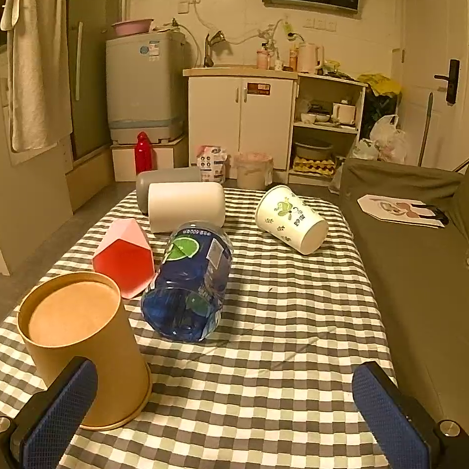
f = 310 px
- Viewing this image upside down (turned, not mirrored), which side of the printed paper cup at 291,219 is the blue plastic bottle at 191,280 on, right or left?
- right
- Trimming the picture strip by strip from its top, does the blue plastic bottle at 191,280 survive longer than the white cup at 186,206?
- yes
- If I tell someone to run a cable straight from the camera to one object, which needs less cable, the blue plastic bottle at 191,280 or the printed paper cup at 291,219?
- the blue plastic bottle
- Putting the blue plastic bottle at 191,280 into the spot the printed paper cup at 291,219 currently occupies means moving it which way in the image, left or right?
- right
